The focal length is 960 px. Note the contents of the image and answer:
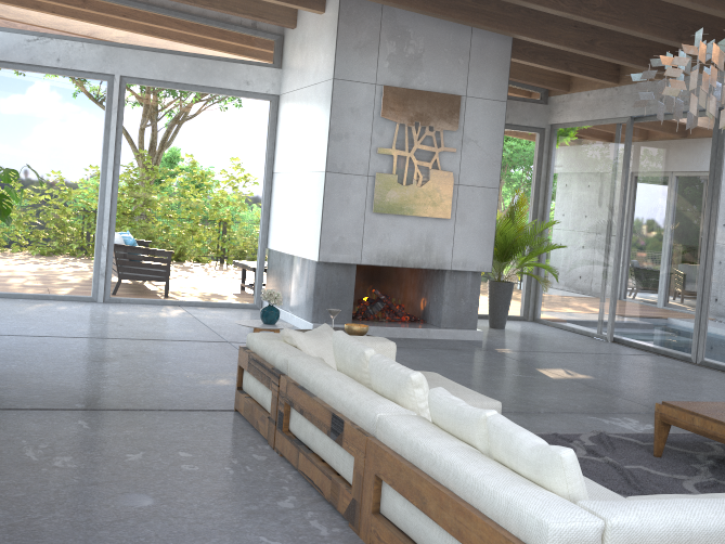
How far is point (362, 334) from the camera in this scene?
266 inches

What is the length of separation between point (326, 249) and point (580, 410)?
372 centimetres

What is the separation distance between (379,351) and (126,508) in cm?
246

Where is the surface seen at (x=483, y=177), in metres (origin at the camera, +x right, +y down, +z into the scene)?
(1.34, -1.05, 10.62)

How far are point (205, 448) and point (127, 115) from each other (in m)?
6.99

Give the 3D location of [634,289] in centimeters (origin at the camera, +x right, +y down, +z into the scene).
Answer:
(324, 21, 1145)

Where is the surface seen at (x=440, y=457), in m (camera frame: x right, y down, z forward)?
(0.28, 0.66, 3.43)

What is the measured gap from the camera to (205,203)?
11.7m

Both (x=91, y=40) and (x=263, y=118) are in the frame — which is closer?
(x=91, y=40)

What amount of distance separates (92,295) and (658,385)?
21.2 feet

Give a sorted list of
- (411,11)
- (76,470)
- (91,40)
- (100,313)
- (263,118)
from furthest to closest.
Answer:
1. (263,118)
2. (91,40)
3. (100,313)
4. (411,11)
5. (76,470)

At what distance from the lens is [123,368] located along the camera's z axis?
23.9ft

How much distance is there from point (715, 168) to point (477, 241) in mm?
2648

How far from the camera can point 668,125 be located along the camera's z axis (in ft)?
36.1

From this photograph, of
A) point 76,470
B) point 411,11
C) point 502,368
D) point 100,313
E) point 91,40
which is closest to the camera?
point 76,470

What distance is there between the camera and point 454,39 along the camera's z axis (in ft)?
34.0

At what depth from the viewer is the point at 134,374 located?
712 cm

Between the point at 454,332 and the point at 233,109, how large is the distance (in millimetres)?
3873

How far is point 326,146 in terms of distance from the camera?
393 inches

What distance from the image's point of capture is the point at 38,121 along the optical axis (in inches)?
433

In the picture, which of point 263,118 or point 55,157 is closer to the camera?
point 55,157

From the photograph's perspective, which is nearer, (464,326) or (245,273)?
(464,326)

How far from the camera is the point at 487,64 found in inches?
414
